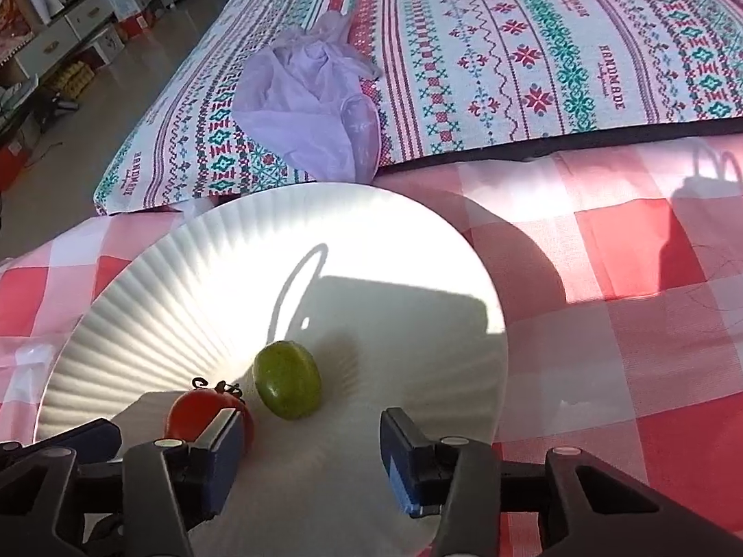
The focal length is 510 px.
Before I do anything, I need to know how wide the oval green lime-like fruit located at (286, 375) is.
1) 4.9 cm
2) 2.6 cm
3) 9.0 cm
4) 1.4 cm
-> 2
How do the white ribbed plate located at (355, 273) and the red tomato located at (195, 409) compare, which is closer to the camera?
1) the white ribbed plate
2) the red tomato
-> 2
